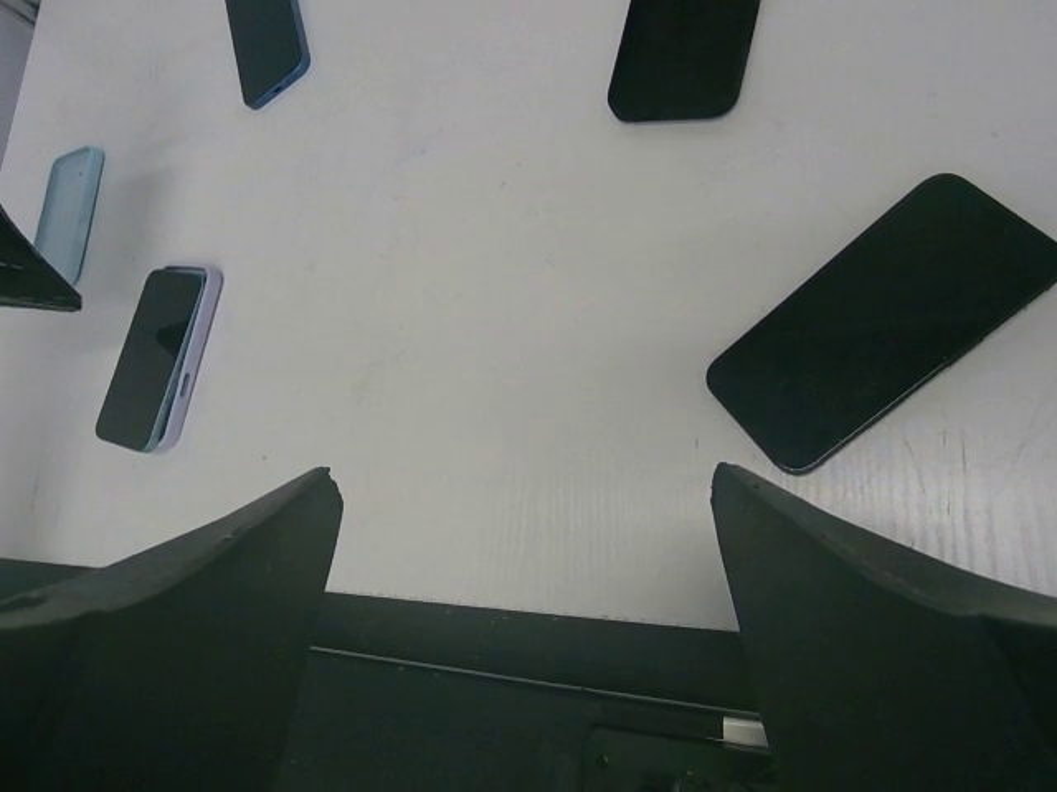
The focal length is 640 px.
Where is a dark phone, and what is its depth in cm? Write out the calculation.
Location: (684, 48)
Opposite edges: (616, 61), (747, 61)
Size in the image = 747 − 616 = 131 px
Actual size ≈ 7.8 cm
Depth = focal length × actual size / size in the image = 640 × 7.8 / 131 = 38.1 cm
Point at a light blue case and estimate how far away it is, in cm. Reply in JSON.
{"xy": [63, 226], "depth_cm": 64.6}
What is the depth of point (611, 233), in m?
0.37
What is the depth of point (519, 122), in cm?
42.3
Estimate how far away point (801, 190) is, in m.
0.33
